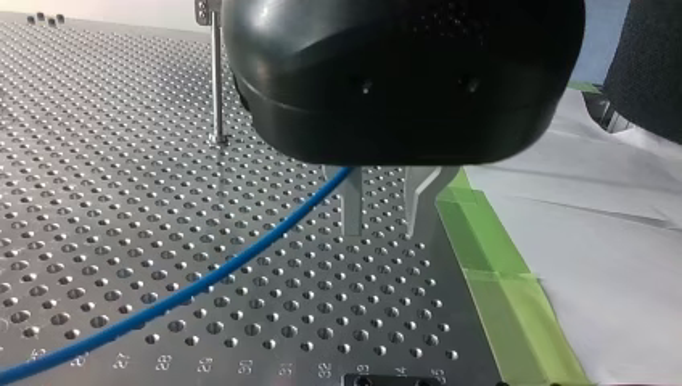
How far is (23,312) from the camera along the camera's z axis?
10.20 inches

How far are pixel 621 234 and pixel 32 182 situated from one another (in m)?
0.469

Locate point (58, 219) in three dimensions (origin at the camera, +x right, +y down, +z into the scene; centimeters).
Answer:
(-19.3, 0.7, 32.9)

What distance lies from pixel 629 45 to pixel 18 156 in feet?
2.637

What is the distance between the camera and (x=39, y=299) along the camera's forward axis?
26.7cm

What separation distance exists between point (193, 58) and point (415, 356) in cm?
54.7

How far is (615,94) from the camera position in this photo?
2.520 feet

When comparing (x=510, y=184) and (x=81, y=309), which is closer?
(x=81, y=309)

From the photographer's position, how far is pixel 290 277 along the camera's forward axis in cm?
30.7

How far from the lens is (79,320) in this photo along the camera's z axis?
258mm

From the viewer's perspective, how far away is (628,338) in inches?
11.86

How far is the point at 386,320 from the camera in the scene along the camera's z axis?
0.286 m

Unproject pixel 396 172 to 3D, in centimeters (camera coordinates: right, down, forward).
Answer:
(4.6, -3.3, 44.9)

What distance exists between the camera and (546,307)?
0.315 metres

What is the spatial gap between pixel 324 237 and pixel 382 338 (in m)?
0.099

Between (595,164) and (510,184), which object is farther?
(595,164)

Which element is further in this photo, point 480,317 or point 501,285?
point 501,285

